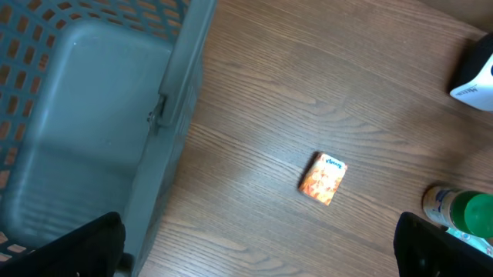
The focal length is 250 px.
In its own frame, the gripper should go toward the basket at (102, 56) by 239 mm left and 15 mm up.
The side of the gripper that the round lid is on is the right.
The fingertips would draw even with the basket after a forward move of 354 mm.
